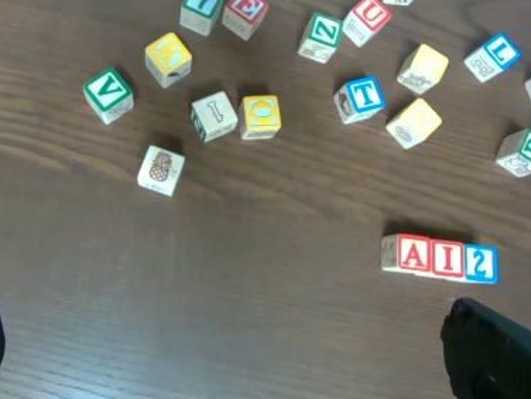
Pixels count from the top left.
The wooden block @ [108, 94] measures 3 centimeters across.
